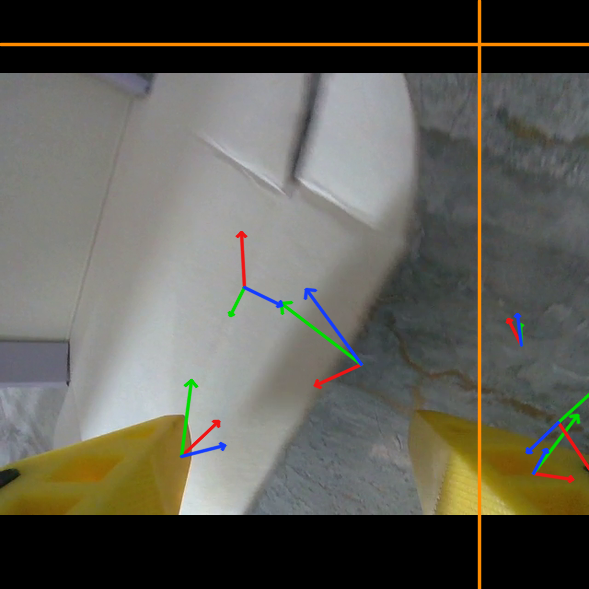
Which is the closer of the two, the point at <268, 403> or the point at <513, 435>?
The point at <513, 435>
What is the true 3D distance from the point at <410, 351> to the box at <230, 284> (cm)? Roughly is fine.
8 centimetres
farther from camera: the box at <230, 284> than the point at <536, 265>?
Yes
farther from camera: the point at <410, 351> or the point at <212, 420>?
The point at <212, 420>
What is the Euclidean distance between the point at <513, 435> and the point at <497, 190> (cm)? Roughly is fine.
7 centimetres
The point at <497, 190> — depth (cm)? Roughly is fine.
10 centimetres
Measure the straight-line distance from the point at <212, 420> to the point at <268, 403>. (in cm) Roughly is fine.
4 centimetres
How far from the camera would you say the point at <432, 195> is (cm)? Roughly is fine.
11 centimetres
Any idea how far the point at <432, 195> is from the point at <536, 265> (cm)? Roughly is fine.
4 centimetres
